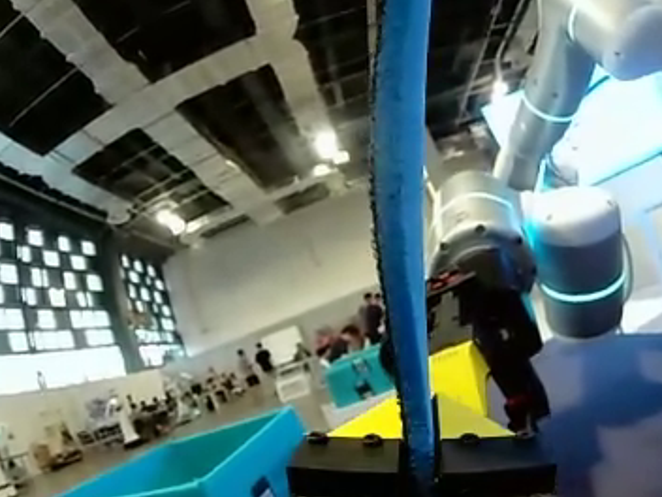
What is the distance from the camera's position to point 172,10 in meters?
4.382

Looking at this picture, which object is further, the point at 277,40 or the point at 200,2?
the point at 277,40

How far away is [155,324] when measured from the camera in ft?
26.375

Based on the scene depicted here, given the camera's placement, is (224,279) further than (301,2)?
Yes

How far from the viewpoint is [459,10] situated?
5.395 metres

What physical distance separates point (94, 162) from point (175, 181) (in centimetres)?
188.1

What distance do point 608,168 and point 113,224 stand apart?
872.9 centimetres

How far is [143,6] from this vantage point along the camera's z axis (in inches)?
163.61

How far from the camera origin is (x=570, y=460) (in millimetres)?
318

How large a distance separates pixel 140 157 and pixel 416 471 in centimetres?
769.2

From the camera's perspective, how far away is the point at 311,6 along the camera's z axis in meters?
5.008

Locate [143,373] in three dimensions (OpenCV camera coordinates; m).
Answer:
(-3.962, 2.488, 7.278)

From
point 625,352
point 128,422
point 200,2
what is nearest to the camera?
point 625,352

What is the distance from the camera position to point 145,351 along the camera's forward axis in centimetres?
764.6

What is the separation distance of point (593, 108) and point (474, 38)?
549.2cm

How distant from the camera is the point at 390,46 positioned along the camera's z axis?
0.184 feet

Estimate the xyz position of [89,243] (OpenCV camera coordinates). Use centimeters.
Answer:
(-535.8, -7.9, 755.2)

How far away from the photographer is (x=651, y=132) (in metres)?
1.455

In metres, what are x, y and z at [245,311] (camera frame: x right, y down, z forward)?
(-1.752, 1.245, 7.844)

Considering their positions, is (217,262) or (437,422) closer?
(437,422)

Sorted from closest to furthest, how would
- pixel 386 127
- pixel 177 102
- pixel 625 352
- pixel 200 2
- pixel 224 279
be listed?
pixel 386 127 → pixel 625 352 → pixel 200 2 → pixel 177 102 → pixel 224 279

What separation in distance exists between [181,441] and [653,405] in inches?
30.56

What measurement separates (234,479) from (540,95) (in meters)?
0.665
